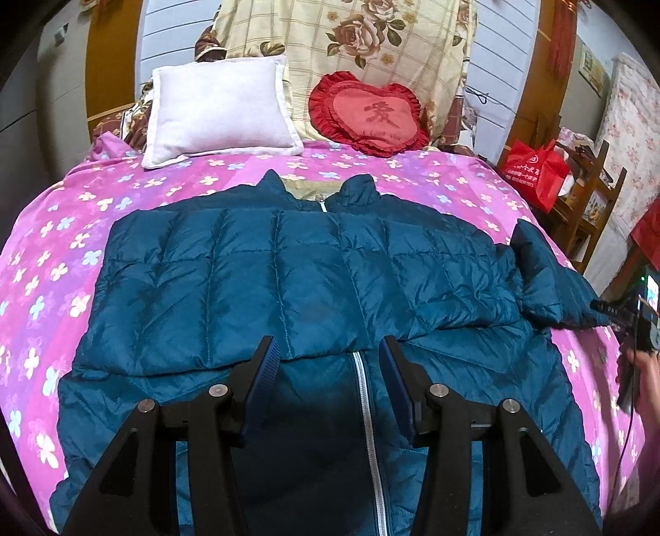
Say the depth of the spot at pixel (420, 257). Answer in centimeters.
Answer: 26.7
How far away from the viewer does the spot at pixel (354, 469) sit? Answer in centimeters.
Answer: 13.3
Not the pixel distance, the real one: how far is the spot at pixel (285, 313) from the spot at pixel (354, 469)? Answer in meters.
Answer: 0.125
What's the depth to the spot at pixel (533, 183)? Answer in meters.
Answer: 0.798
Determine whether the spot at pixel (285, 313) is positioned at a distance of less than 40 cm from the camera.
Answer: yes
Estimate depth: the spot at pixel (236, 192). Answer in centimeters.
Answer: 32.1
